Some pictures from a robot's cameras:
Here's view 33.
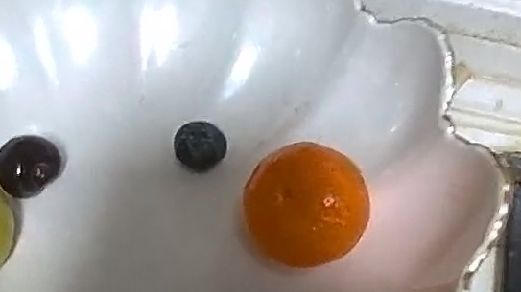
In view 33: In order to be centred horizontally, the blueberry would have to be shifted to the right.
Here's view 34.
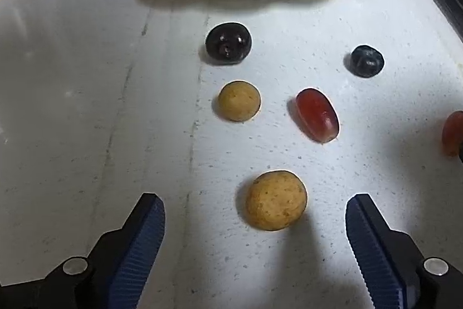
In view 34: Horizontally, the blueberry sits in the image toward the right.
